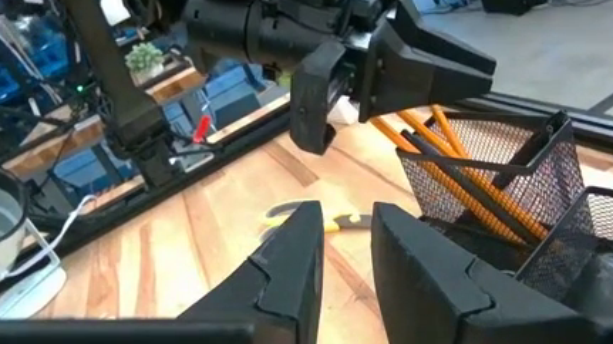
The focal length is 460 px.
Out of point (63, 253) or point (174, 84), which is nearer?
point (63, 253)

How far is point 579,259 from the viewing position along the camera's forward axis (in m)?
0.30

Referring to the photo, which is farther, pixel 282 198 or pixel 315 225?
pixel 282 198

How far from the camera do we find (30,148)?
1.61m

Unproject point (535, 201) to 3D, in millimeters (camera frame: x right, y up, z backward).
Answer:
(139, -17, -280)

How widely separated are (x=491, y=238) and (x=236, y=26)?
0.23 metres

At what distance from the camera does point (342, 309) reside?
0.36m

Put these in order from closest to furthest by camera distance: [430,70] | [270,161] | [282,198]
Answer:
[430,70] → [282,198] → [270,161]

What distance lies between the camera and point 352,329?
13.53 inches

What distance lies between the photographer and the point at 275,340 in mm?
43

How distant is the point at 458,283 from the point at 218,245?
478mm

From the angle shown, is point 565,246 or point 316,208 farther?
point 565,246

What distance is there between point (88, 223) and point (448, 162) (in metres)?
0.57

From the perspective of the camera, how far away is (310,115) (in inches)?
9.56

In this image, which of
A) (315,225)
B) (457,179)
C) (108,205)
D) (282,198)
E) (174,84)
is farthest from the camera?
(174,84)

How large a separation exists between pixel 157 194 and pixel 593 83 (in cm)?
207.3

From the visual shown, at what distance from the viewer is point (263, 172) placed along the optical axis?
64.2 centimetres

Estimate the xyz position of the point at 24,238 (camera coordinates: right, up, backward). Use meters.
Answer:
(-0.346, -0.081, -0.574)

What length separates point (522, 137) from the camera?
296 millimetres

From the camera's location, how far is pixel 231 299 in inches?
2.51

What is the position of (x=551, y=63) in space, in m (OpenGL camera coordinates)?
(1.281, 0.570, -2.371)

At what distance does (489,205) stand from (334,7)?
160mm

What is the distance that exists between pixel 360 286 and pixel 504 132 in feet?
0.54
